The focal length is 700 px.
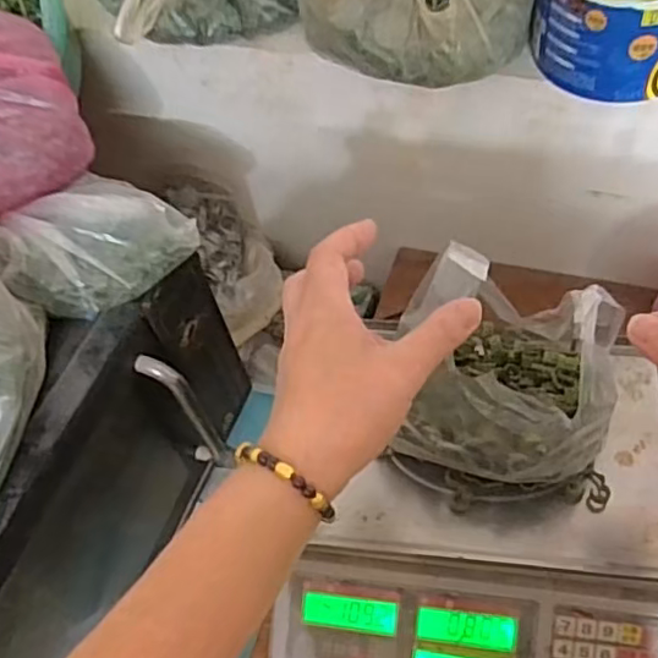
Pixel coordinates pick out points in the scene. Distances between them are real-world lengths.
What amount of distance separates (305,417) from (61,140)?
0.352 m

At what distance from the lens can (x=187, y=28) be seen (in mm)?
630

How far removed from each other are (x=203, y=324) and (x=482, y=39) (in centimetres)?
32.6

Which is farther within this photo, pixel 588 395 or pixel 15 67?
pixel 15 67

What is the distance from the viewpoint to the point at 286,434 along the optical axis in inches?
11.60

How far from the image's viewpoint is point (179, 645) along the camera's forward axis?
0.257m

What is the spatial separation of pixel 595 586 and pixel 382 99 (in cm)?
45.1

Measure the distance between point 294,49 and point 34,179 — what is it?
26.0cm

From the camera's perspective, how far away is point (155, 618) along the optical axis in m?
0.257

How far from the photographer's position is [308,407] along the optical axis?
0.295m

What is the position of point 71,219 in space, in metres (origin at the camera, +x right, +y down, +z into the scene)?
(-0.180, -0.076, 0.514)

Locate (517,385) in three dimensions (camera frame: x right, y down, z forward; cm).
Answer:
(13.4, 4.0, 48.1)

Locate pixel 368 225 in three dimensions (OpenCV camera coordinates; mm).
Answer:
(23, -56, 388)

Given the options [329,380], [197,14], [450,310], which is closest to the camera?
[329,380]

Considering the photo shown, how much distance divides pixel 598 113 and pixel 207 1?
0.342 m

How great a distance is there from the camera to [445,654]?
459 mm

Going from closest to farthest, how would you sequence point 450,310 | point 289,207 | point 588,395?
point 450,310 → point 588,395 → point 289,207

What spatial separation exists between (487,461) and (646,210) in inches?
14.05

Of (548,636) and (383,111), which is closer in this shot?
(548,636)

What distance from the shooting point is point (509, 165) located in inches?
26.52

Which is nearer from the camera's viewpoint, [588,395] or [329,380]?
[329,380]

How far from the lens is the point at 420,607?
46.5 cm

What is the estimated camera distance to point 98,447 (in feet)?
1.722
